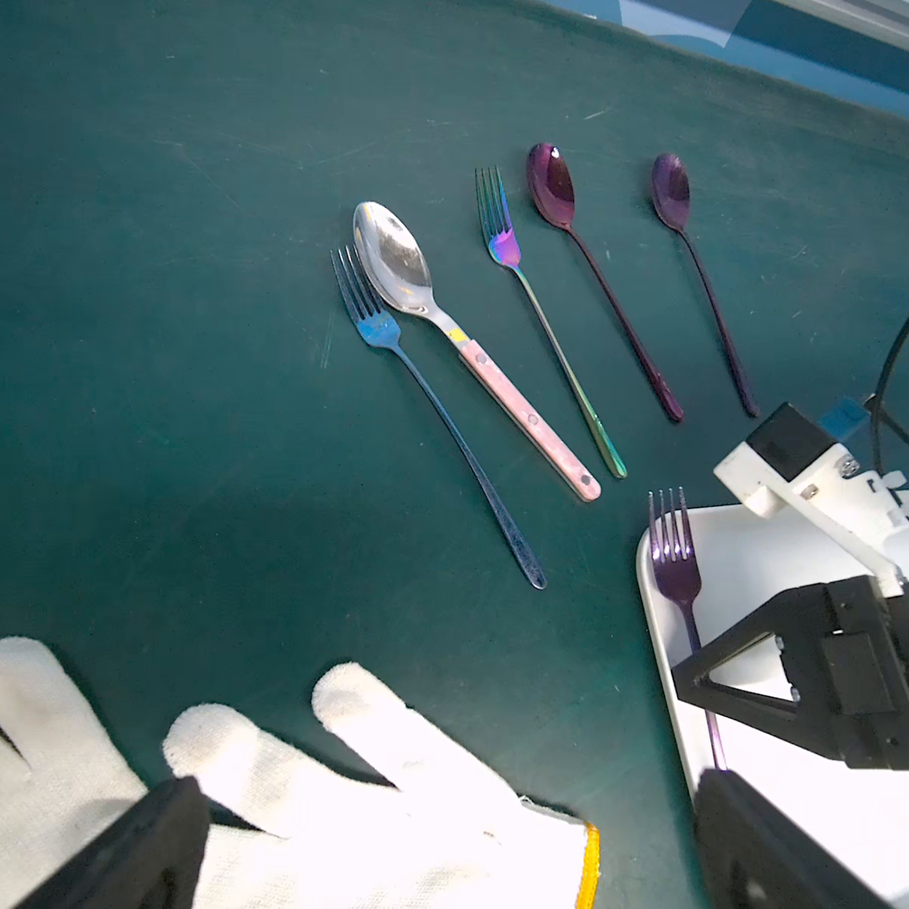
Input: Please determine whether the pink-handled spoon near column 401, row 258 is within 0.2 metres of the gripper's fingertips in straight-line distance. Return a boolean.
Output: False
Input: To sit in the horizontal centre of the image, should the lone purple spoon near column 670, row 190 move right or left?
Output: left
Input: Which side of the pink-handled spoon near column 401, row 258 is the white tray near column 757, row 566 on in the image, left or right?
Output: right
Input: Left or right: which way does the purple fork near column 673, row 566 travel to reach the pink-handled spoon near column 401, row 258 in this shot?
Output: left
Input: Is the lone purple spoon near column 670, row 190 down or up from the blue fork near column 425, row 392, going by the image?
Output: up
Input: To reach the lone purple spoon near column 670, row 190, does the rainbow fork near column 509, row 252 need to go left or right, judging by the image?
Output: right
